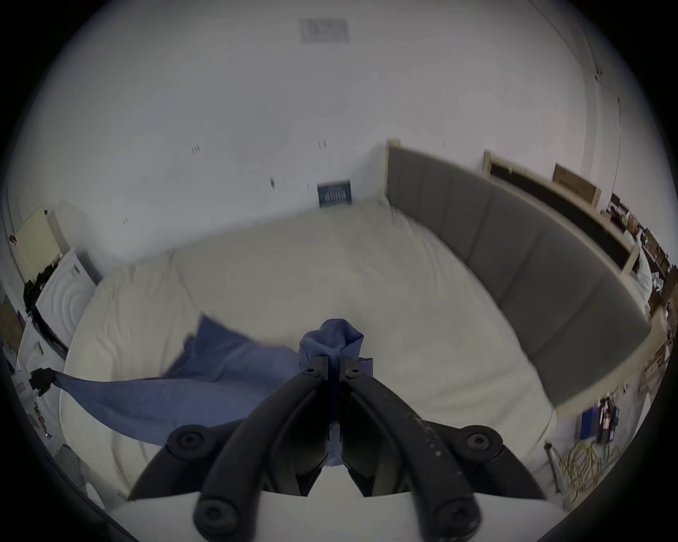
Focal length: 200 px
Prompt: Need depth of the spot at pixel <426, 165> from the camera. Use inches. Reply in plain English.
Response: The camera is separated from the spot at pixel <426, 165> by 23.5 inches.

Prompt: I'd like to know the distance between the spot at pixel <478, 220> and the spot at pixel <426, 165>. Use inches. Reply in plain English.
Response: Going straight from the spot at pixel <478, 220> to the spot at pixel <426, 165> covers 11.7 inches.

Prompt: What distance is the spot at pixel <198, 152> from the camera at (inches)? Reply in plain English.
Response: From the lens, the spot at pixel <198, 152> is about 26.8 inches away.

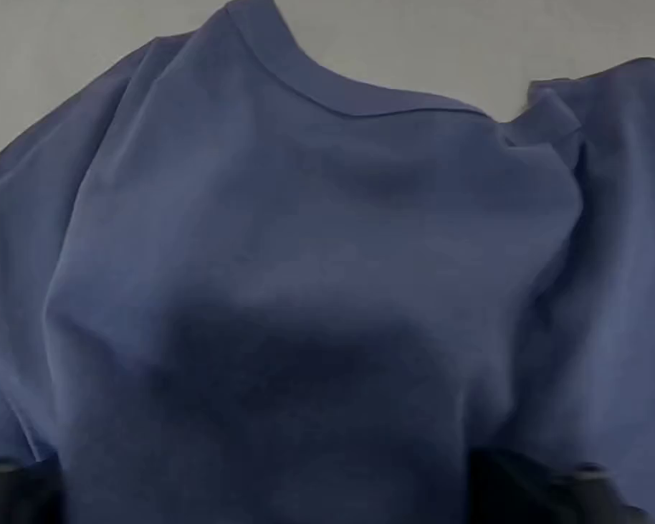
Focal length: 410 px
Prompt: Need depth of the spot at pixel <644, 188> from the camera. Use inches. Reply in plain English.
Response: The camera is separated from the spot at pixel <644, 188> by 6.4 inches.

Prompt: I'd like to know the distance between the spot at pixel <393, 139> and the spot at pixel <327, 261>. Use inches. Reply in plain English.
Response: Going straight from the spot at pixel <393, 139> to the spot at pixel <327, 261> covers 2.4 inches.

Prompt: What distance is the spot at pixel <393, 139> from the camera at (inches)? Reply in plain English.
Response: From the lens, the spot at pixel <393, 139> is about 6.5 inches away.

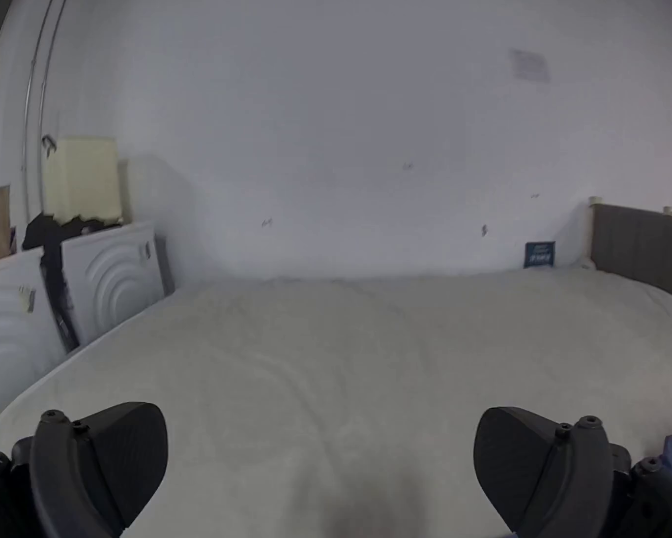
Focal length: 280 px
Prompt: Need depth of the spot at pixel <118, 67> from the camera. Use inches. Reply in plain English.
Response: The camera is separated from the spot at pixel <118, 67> by 43.2 inches.

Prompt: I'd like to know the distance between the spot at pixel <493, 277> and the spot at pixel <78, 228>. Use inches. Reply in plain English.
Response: Going straight from the spot at pixel <493, 277> to the spot at pixel <78, 228> covers 66.9 inches.

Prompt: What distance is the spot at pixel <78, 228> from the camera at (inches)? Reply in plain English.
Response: From the lens, the spot at pixel <78, 228> is about 31.5 inches away.

